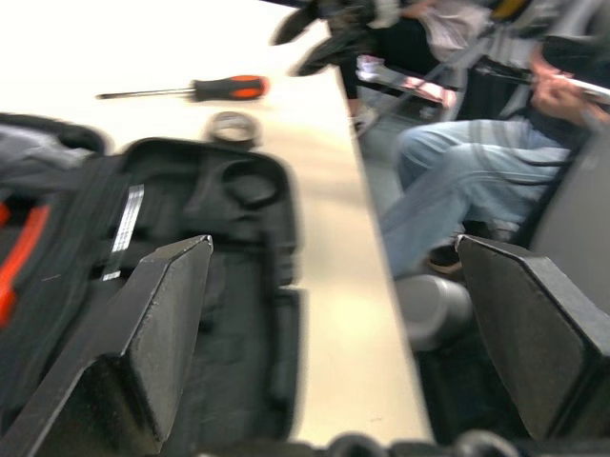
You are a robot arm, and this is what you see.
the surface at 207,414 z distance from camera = 20cm
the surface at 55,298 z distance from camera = 21cm
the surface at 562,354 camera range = 6cm
